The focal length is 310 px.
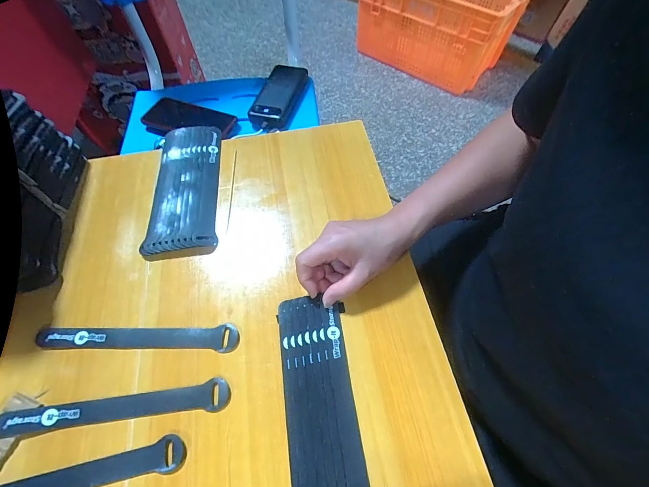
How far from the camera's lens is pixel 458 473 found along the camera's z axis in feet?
0.840

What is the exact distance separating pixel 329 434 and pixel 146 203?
36.0 centimetres

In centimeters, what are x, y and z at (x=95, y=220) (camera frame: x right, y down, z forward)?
(-30.8, -3.1, 41.2)

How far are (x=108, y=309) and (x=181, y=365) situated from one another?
11.6 cm

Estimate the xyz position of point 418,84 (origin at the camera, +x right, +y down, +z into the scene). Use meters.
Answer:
(0.503, -0.854, 1.642)

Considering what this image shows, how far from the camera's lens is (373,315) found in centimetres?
32.0

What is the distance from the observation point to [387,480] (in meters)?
0.256

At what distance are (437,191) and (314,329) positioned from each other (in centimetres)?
19.5

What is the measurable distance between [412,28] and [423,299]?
6.678 feet

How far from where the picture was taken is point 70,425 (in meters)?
0.288

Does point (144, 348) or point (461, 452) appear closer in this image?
point (461, 452)

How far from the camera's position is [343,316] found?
319mm

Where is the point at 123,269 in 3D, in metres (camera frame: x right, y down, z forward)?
(-0.242, 0.031, 0.369)

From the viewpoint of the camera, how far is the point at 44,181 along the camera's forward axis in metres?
0.388

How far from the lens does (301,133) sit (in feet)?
1.533

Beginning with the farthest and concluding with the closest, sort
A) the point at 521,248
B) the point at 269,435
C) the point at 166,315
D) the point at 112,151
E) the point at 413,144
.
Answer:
the point at 112,151 > the point at 413,144 > the point at 166,315 > the point at 269,435 > the point at 521,248

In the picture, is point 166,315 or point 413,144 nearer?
point 166,315

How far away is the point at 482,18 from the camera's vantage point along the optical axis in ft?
4.869

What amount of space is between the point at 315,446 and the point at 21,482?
0.260 meters

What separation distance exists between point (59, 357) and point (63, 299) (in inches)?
2.83

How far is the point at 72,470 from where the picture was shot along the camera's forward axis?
0.271 meters

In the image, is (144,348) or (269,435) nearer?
(269,435)

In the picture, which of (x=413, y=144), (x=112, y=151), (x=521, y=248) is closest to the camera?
(x=521, y=248)
